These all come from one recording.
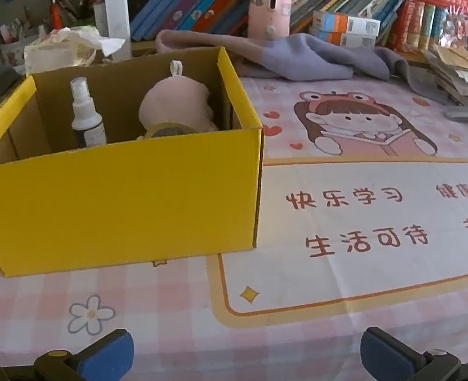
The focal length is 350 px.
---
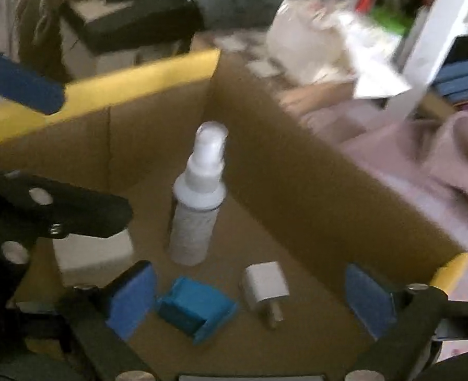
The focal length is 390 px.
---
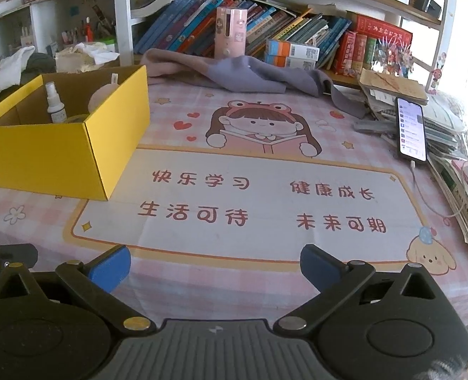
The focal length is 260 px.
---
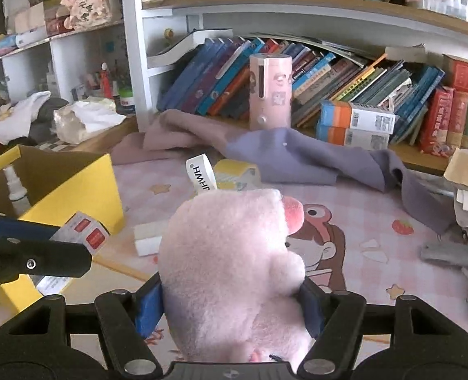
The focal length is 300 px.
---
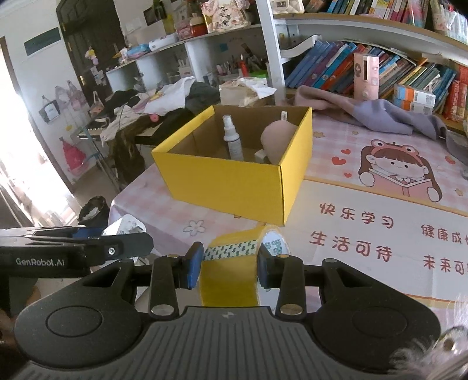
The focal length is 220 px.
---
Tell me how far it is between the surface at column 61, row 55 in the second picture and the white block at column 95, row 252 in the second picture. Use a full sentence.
The distance of the surface at column 61, row 55 in the second picture from the white block at column 95, row 252 in the second picture is about 550 mm.

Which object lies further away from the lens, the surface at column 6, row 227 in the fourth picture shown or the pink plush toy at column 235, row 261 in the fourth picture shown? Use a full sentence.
Of the two, the surface at column 6, row 227 in the fourth picture shown and the pink plush toy at column 235, row 261 in the fourth picture shown, the farther is the surface at column 6, row 227 in the fourth picture shown.

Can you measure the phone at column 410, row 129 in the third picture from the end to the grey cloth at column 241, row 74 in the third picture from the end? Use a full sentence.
Measured in 3D, the distance from the phone at column 410, row 129 in the third picture from the end to the grey cloth at column 241, row 74 in the third picture from the end is 413 mm.

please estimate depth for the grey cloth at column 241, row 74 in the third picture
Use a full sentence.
Seen from the camera, the grey cloth at column 241, row 74 in the third picture lies at a depth of 590 mm.

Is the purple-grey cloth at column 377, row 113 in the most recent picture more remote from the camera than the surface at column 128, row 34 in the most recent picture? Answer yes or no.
no

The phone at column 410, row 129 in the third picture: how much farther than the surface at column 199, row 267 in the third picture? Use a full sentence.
The additional distance from the camera to the phone at column 410, row 129 in the third picture, beyond the surface at column 199, row 267 in the third picture, is 200 mm.

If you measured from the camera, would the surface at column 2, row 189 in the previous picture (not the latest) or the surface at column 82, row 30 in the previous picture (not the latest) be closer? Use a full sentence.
Of the surface at column 82, row 30 in the previous picture (not the latest) and the surface at column 2, row 189 in the previous picture (not the latest), the one nearer the lens is the surface at column 2, row 189 in the previous picture (not the latest).

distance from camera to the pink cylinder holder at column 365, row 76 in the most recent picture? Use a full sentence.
Judging by eye, the pink cylinder holder at column 365, row 76 in the most recent picture is 477 mm from the camera.

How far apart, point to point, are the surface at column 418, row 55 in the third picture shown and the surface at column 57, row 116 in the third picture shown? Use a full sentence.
Measured in 3D, the distance from the surface at column 418, row 55 in the third picture shown to the surface at column 57, row 116 in the third picture shown is 1034 mm.

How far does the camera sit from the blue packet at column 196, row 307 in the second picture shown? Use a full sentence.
The distance between the camera and the blue packet at column 196, row 307 in the second picture shown comes out to 246 mm.

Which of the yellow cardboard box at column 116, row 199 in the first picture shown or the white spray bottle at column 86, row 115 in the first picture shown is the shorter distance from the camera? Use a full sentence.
Of the yellow cardboard box at column 116, row 199 in the first picture shown and the white spray bottle at column 86, row 115 in the first picture shown, nearest the camera position is the yellow cardboard box.

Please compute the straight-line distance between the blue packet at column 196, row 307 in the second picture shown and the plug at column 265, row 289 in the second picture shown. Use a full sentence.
The direct distance between the blue packet at column 196, row 307 in the second picture shown and the plug at column 265, row 289 in the second picture shown works out to 49 mm.

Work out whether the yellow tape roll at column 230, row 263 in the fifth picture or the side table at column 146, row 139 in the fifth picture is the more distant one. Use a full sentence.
Ranking the yellow tape roll at column 230, row 263 in the fifth picture and the side table at column 146, row 139 in the fifth picture by depth, the farther comes out as the side table.

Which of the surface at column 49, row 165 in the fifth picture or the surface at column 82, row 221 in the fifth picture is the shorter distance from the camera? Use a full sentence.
Between the surface at column 49, row 165 in the fifth picture and the surface at column 82, row 221 in the fifth picture, the one closer to the camera is the surface at column 82, row 221 in the fifth picture.

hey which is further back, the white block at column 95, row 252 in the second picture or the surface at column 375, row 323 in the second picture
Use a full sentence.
Between the white block at column 95, row 252 in the second picture and the surface at column 375, row 323 in the second picture, the more distant from the lens is the white block at column 95, row 252 in the second picture.

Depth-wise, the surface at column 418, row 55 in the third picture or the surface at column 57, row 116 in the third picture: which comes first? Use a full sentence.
The surface at column 418, row 55 in the third picture and the surface at column 57, row 116 in the third picture differ in depth, and the closer of them is the surface at column 57, row 116 in the third picture.

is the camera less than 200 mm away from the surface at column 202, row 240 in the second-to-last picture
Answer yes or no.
yes

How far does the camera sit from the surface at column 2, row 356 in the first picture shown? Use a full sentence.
From where the picture was taken, the surface at column 2, row 356 in the first picture shown is about 214 mm away.

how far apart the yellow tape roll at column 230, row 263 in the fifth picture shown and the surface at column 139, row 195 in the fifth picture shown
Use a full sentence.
Taking depth into account, the yellow tape roll at column 230, row 263 in the fifth picture shown and the surface at column 139, row 195 in the fifth picture shown are 436 mm apart.

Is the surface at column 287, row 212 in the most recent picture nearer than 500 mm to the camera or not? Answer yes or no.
yes

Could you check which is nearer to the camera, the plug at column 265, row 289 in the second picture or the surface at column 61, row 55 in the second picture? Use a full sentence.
Between the plug at column 265, row 289 in the second picture and the surface at column 61, row 55 in the second picture, the one closer to the camera is the plug at column 265, row 289 in the second picture.

